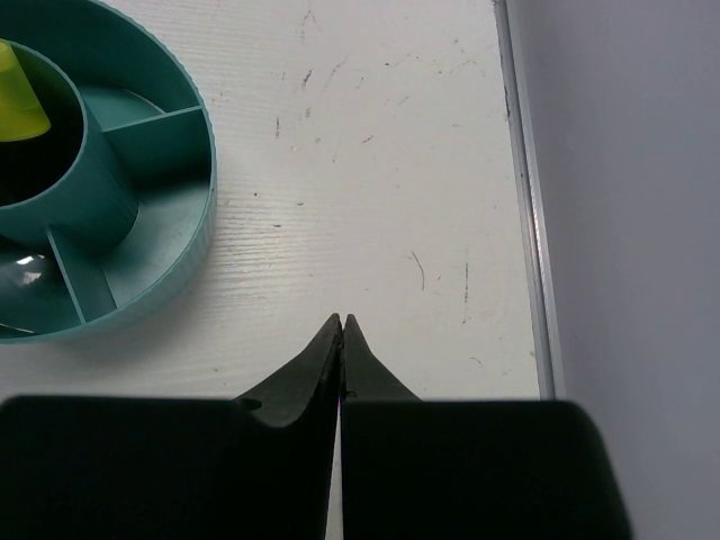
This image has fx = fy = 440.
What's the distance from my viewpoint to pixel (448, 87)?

34.4 centimeters

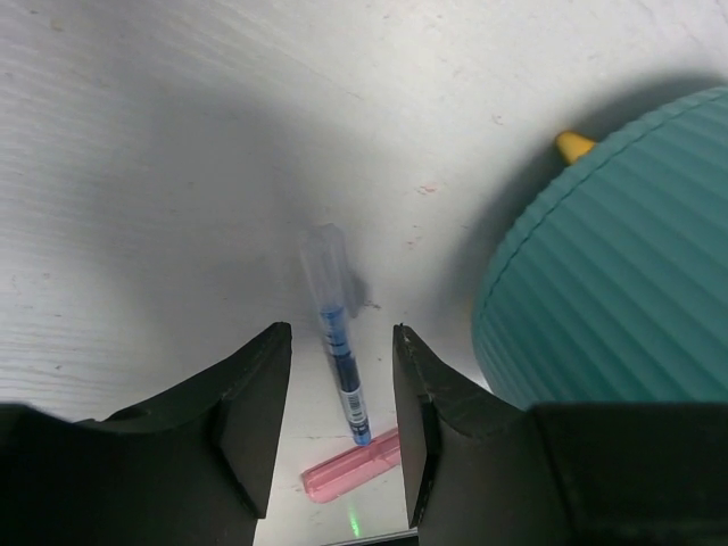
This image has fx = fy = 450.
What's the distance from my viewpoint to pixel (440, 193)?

14.6 centimeters

